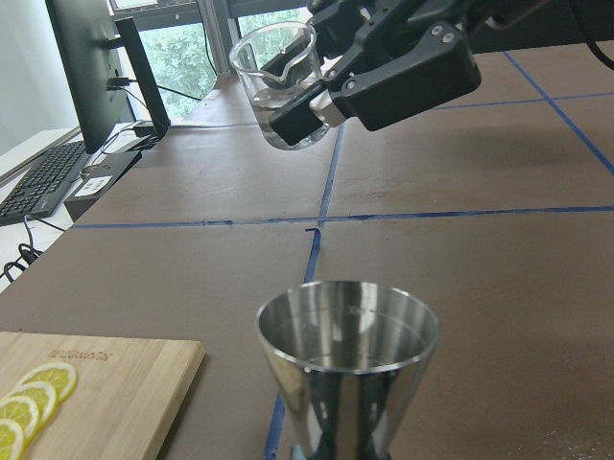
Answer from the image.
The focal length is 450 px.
Determine the distance from the point at (124, 160) to the point at (225, 385).
Options: 200.5 centimeters | 122.5 centimeters | 74.8 centimeters
Answer: 74.8 centimeters
Give me the range from the camera to the point at (390, 100).
Options: 36.3 centimeters | 13.1 centimeters | 21.8 centimeters | 7.9 centimeters
Answer: 21.8 centimeters
How much depth separates the point at (59, 316) from the point at (124, 160)?
Options: 48.2 centimeters | 91.4 centimeters
Answer: 48.2 centimeters
Depth estimate for the point at (288, 184), please.
Options: 37.1 centimeters | 139.1 centimeters | 71.8 centimeters
Answer: 71.8 centimeters
The point at (181, 120) — depth?
Options: 108.4 centimeters | 167.0 centimeters
Answer: 108.4 centimeters
Which is at a greater distance from the camera, the point at (225, 385) or the point at (25, 330)?
Options: the point at (25, 330) | the point at (225, 385)
Answer: the point at (25, 330)
Distance of the point at (59, 316) relative to the point at (288, 184)?
Options: 22.2 centimeters | 62.1 centimeters | 13.2 centimeters | 37.1 centimeters
Answer: 37.1 centimeters
Between the point at (181, 120) and the point at (390, 100), how far is it?
Options: 95.6 centimeters | 193.2 centimeters
Answer: 95.6 centimeters
